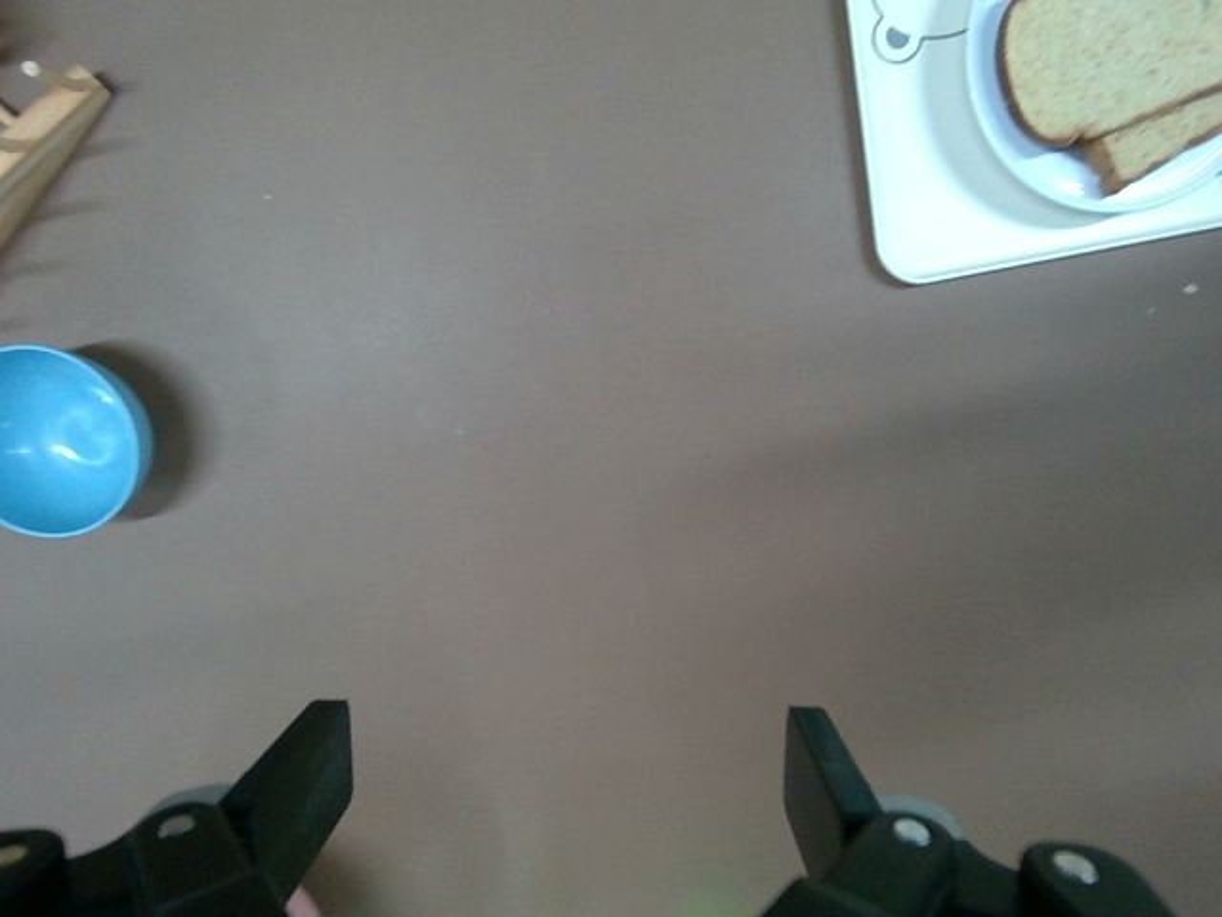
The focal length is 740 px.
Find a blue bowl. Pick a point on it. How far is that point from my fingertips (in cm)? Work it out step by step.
Where the fingertips would meet: at (570, 747), depth ≈ 16.4 cm
Blue bowl: at (62, 440), depth ≈ 54.5 cm
Ahead = object depth − fingertip depth = 54.5 − 16.4 = 38.1 cm
Right of the fingertips ≈ -40.2 cm
Down from the fingertips ≈ -8.2 cm
Straight-line distance = √(ahead² + right² + down²) = √(38.1² + (-40.2)² + (-8.2)²) = 56.0 cm
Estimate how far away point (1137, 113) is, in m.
0.477
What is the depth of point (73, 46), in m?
0.511
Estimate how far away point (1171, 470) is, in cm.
57.6
